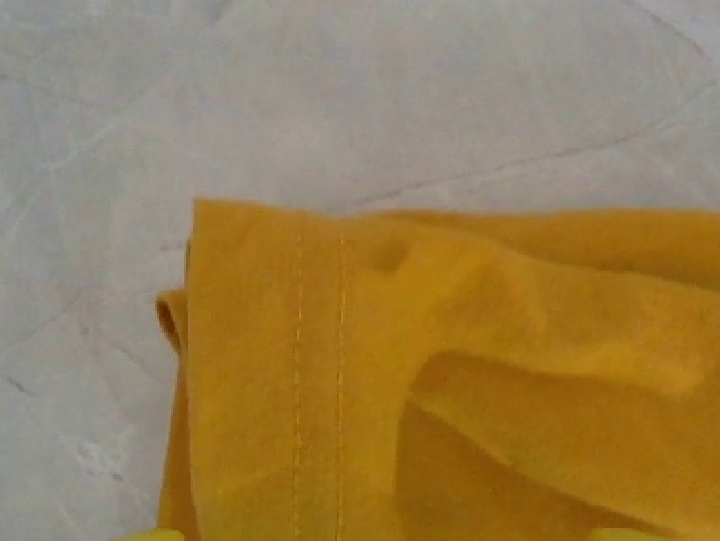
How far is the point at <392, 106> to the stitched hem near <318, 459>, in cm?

7.3 centimetres

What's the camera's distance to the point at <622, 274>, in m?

0.124 metres

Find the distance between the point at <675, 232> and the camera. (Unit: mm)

136 millimetres

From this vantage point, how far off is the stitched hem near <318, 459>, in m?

0.111 metres

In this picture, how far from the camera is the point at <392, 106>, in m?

0.146 metres

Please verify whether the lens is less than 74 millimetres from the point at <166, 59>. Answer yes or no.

no

